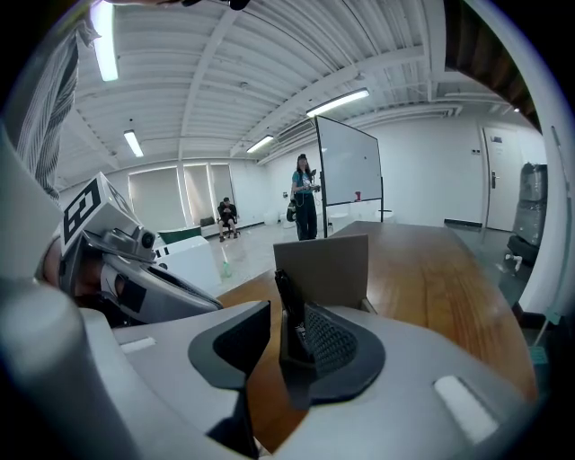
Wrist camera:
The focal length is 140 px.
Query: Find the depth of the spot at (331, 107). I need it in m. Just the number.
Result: 1.81
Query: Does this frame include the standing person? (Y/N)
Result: Y.
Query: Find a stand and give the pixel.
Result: (349, 166)
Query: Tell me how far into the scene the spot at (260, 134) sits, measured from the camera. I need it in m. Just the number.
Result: 2.97
